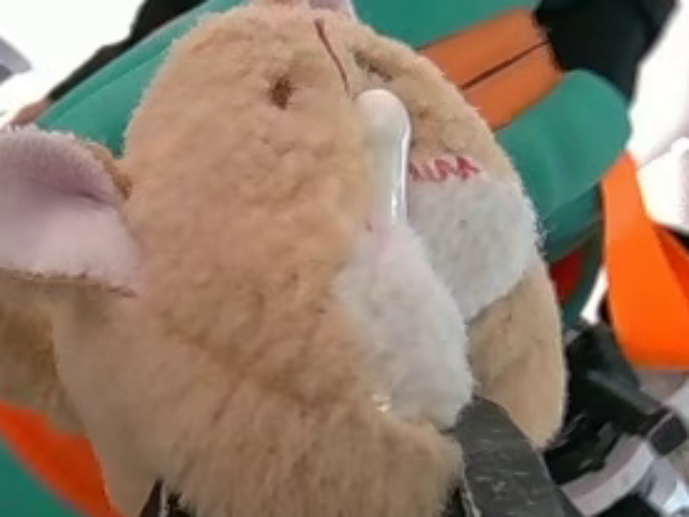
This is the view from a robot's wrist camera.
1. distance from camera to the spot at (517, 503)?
7.0cm
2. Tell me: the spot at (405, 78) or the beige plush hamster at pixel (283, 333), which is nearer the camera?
the beige plush hamster at pixel (283, 333)
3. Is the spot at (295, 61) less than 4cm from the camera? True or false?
false
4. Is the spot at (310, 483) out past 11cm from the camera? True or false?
false
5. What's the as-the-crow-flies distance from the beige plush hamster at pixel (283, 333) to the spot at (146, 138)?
2.8cm
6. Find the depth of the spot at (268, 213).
8.0cm
